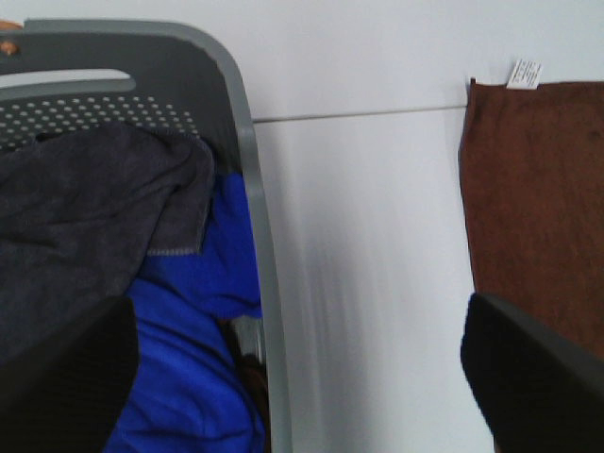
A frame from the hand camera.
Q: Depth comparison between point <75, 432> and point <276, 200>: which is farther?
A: The farther one is point <276, 200>.
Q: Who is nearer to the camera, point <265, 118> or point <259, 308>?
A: Point <259, 308>.
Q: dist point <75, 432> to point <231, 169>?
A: I get 32.4 cm.
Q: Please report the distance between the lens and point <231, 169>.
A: Its depth is about 40.4 cm.
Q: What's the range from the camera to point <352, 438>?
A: That's 39.3 cm.
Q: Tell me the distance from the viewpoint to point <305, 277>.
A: Estimated at 42.5 cm.
